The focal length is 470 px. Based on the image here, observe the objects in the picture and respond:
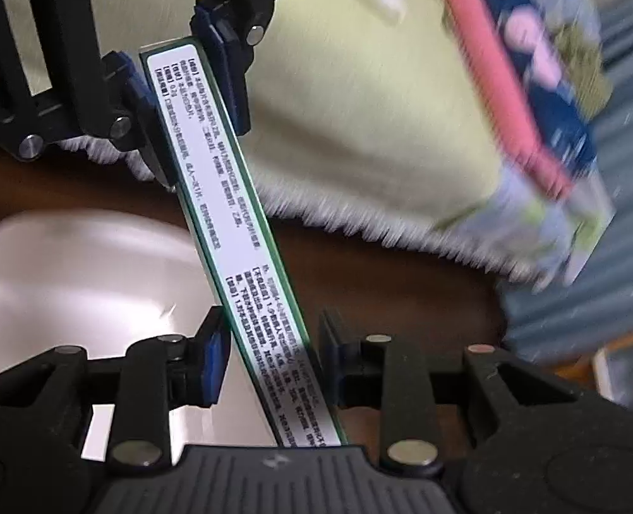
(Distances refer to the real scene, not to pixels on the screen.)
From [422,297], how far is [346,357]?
1235mm

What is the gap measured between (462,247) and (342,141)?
2.280 ft

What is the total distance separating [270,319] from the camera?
0.406ft

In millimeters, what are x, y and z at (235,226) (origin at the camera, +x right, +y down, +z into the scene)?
(-21, -8, 121)

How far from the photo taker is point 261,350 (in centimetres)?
12.3

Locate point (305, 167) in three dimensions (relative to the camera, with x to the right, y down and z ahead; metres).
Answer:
(-0.015, -0.123, 0.644)

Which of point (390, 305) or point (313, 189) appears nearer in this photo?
point (313, 189)

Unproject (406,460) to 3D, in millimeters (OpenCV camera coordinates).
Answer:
(13, 28, 60)

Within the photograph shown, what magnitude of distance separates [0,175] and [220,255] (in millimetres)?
533

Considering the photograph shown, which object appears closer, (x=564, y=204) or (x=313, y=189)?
(x=313, y=189)

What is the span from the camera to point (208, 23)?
113mm

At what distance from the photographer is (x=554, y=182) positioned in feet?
3.28

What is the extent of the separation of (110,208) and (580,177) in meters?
1.05

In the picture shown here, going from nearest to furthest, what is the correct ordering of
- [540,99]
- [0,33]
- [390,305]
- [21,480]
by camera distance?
[21,480]
[0,33]
[540,99]
[390,305]

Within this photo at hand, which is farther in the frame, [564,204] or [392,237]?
[564,204]

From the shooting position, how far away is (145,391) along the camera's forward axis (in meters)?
0.08

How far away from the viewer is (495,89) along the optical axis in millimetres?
862

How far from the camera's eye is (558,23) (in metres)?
1.16

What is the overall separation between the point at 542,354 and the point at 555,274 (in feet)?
1.07

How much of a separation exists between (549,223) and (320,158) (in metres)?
0.88

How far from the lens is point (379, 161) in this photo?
62.9cm

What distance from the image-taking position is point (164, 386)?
80 mm

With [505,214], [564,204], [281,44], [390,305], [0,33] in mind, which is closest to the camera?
[0,33]
